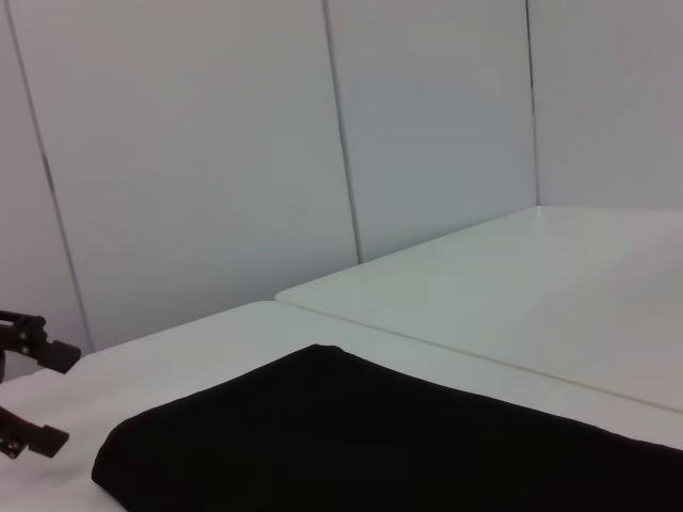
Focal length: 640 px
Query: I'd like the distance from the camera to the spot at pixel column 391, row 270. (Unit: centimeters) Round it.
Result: I'd estimate 91cm.
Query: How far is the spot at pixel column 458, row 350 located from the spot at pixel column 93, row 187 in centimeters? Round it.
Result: Close to 50cm.
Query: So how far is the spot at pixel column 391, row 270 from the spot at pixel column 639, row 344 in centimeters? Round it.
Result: ~41cm
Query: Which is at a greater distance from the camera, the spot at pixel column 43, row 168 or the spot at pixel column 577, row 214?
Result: I think the spot at pixel column 577, row 214.
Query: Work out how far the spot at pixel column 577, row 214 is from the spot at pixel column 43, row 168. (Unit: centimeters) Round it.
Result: About 82cm apart.
